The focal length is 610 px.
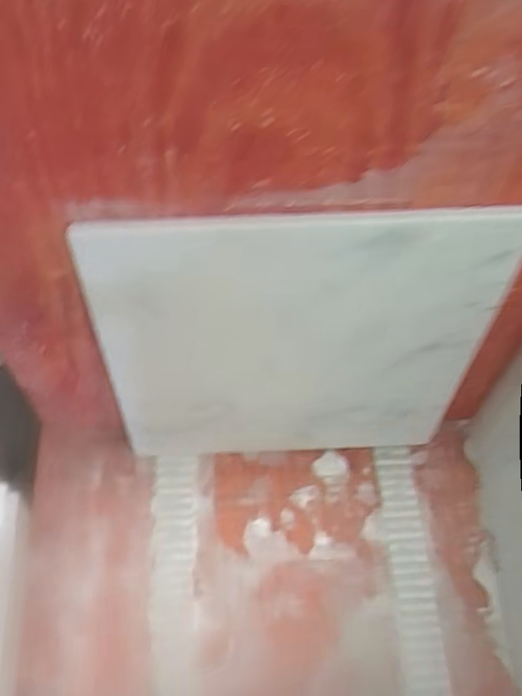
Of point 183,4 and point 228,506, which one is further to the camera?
point 228,506

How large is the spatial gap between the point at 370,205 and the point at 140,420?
11.57 inches

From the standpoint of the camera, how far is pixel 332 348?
500mm

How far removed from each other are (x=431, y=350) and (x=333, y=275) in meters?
0.130

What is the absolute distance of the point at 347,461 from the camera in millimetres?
632

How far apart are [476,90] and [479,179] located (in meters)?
0.062

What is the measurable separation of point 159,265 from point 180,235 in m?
0.033

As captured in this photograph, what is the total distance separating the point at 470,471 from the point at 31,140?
1.687ft

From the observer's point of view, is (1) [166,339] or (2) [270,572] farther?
(2) [270,572]

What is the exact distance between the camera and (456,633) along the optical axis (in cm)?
56.3

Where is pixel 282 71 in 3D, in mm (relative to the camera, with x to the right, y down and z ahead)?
(11, -141, 317)

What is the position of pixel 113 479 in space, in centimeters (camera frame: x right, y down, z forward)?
(-15.1, 13.4, 61.5)

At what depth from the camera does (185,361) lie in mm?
500

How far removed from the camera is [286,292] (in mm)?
443

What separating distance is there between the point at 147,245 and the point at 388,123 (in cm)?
16.6

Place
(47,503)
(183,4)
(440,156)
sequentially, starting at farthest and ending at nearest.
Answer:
(47,503) → (440,156) → (183,4)

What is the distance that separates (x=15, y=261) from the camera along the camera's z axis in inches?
16.24

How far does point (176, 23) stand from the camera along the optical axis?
0.974 ft

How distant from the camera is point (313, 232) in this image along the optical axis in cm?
40.0

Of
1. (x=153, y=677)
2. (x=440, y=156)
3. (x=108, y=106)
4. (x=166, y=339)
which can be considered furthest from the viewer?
(x=153, y=677)

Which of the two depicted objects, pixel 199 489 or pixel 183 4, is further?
pixel 199 489

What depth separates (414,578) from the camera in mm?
583

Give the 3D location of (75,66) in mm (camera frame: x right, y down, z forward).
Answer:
(-93, -141, 308)
